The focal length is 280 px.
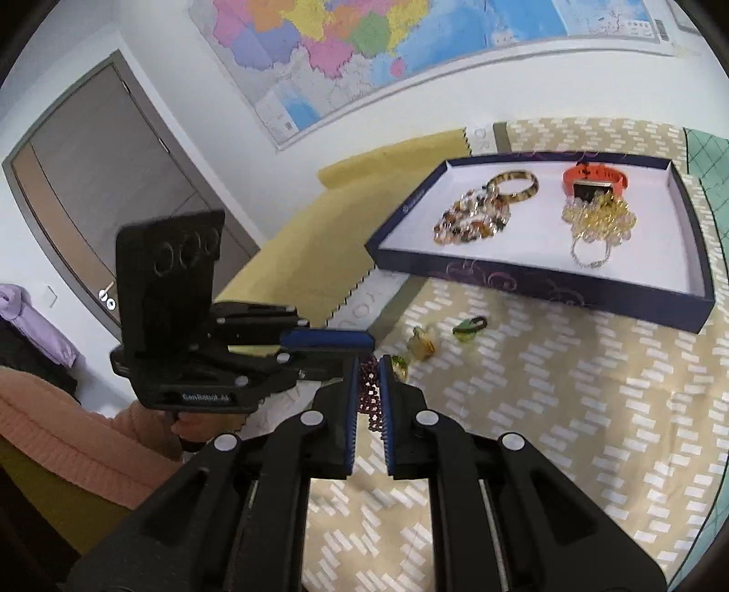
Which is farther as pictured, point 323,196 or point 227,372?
point 323,196

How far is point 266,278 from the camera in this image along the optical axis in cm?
44.3

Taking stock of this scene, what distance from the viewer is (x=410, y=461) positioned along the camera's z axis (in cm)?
6.7

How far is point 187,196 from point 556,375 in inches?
62.98

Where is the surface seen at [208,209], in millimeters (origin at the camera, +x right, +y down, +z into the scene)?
(-851, -451, 1289)

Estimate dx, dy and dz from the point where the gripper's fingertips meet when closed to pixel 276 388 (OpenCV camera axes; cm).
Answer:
(-4.8, 1.3, 0.5)

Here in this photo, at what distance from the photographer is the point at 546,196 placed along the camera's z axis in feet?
0.748

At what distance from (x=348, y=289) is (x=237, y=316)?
127 millimetres

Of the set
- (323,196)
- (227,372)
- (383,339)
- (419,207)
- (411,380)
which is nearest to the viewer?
(227,372)

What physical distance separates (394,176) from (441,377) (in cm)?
41.1

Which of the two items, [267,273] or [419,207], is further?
[267,273]

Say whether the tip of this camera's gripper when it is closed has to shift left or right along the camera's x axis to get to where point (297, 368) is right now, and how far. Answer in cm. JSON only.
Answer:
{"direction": "left", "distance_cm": 3.8}

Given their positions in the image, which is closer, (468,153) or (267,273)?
(468,153)

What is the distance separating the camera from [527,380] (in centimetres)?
13.8

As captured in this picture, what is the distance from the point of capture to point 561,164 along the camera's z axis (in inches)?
9.02

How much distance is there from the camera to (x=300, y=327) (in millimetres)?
187

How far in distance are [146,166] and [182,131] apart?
0.271 metres

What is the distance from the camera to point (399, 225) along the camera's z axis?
0.980 feet

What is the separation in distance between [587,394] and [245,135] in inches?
41.77

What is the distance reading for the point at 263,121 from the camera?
676mm

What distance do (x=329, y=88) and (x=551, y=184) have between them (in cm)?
46.6

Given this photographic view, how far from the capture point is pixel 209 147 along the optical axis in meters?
1.050

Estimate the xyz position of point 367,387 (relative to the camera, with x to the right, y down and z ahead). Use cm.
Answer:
(0.1, 4.2, 12.1)

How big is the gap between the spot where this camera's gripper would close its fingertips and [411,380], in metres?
0.064

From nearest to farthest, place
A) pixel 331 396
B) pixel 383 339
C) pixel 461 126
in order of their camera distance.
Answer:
pixel 331 396 < pixel 383 339 < pixel 461 126

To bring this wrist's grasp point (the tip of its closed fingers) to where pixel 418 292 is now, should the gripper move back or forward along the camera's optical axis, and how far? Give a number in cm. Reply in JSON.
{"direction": "forward", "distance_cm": 11.0}

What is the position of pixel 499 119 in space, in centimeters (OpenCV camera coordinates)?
(19.7, -25.7, 32.5)
